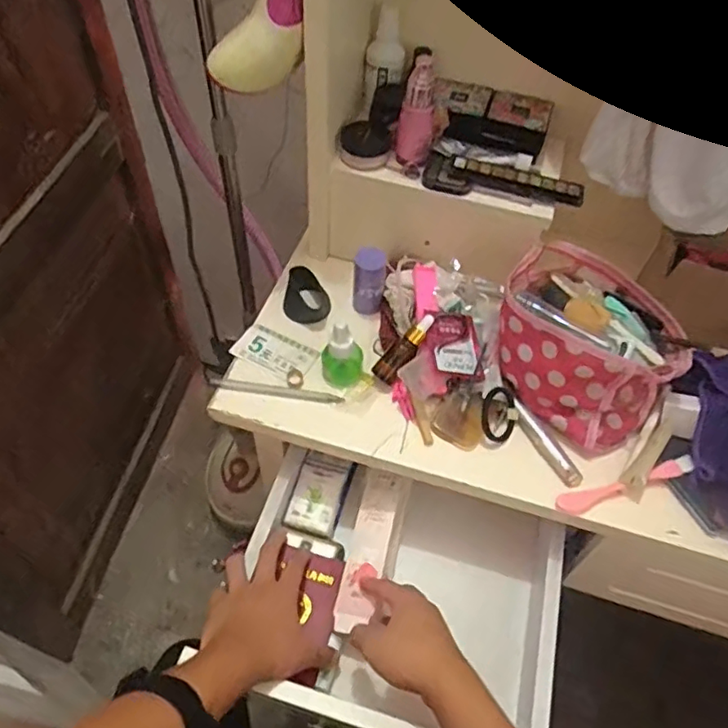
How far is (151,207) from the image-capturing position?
1.07m

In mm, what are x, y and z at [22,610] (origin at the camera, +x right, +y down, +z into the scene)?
(-588, 425, 1008)

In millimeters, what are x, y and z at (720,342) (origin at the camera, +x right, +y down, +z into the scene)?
(391, -24, 643)

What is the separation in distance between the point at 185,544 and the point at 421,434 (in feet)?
2.67

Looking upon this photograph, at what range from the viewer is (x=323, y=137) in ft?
2.02

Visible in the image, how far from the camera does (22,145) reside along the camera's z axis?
75.7 cm

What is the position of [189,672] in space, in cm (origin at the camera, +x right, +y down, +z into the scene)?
(-12.4, 22.0, 41.7)

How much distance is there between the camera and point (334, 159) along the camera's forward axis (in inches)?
25.07

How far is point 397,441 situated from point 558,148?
15.30 inches

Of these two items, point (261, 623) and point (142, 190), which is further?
point (142, 190)

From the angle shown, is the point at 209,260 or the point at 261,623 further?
the point at 209,260

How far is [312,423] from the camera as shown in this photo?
0.60m

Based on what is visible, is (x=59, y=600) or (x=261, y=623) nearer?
(x=261, y=623)

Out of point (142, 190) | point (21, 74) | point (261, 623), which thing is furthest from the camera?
point (142, 190)

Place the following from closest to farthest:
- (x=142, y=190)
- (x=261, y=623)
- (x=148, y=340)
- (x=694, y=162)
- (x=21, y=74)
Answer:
(x=261, y=623), (x=694, y=162), (x=21, y=74), (x=142, y=190), (x=148, y=340)

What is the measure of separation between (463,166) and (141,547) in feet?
3.34

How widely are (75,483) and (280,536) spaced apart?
57.6 centimetres

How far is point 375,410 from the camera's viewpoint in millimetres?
608

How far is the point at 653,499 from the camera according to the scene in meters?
0.56

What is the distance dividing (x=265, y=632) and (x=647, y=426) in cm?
42.0

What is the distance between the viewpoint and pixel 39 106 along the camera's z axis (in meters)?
0.77

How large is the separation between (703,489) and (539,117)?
0.42 metres

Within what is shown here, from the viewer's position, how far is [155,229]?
110.0cm
